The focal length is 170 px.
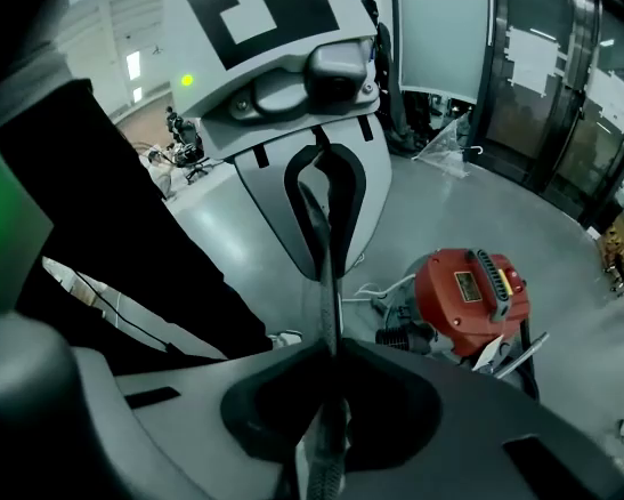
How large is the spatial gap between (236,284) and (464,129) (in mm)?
2669

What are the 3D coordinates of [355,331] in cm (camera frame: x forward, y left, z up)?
(66.4, -17.7, -34.5)

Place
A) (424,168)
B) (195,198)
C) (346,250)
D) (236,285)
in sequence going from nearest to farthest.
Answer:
(346,250) → (236,285) → (424,168) → (195,198)

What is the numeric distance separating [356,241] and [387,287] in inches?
28.37

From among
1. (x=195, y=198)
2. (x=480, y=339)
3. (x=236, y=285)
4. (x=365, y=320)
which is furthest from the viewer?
(x=195, y=198)

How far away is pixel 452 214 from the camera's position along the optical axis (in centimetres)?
94.1

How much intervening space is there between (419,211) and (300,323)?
1015mm

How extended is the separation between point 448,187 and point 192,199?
8.957ft

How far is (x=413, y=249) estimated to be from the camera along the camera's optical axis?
0.843 m

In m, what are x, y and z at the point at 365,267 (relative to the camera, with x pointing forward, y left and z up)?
(0.844, -0.273, -0.091)

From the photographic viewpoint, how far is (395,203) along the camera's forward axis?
110.6 cm

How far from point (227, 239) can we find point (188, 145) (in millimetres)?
3223

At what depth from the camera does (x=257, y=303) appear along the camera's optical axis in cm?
82.9

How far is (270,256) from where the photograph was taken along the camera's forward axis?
0.991 meters

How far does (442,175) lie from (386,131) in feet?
2.419

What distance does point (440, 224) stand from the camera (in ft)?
2.984

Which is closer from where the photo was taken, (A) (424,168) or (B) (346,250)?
(B) (346,250)

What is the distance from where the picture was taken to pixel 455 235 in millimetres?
830

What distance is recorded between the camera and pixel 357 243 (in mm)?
132

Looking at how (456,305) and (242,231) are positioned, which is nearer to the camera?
(456,305)

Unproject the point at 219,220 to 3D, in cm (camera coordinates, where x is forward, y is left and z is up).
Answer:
(135.7, 76.7, 24.1)

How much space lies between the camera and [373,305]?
709mm

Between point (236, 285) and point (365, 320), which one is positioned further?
point (236, 285)
